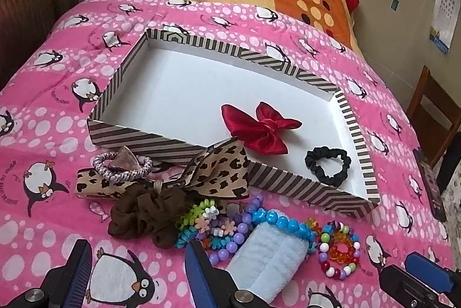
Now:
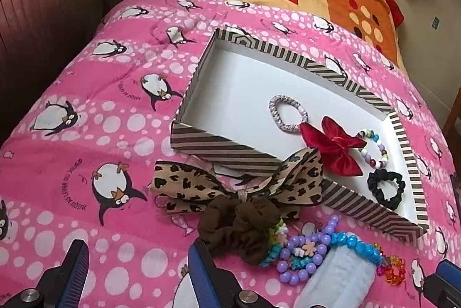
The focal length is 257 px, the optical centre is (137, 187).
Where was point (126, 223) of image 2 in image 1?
[50, 213]
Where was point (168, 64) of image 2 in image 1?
[99, 68]
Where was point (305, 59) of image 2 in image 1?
[238, 48]
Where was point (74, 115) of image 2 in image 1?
[11, 123]
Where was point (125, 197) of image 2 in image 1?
[49, 191]
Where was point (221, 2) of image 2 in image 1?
[162, 3]
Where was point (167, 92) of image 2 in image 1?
[96, 94]
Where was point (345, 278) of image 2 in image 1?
[267, 255]
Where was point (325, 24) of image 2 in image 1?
[269, 14]
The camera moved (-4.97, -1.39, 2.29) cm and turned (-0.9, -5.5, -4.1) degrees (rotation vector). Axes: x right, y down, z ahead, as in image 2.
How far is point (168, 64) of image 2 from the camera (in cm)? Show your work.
In image 1: (99, 68)
Lens distortion: too large to triangulate
Depth ≈ 31.2 cm
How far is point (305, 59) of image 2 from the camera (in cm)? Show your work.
In image 1: (238, 48)
Lens distortion: too large to triangulate
Depth ≈ 28.4 cm
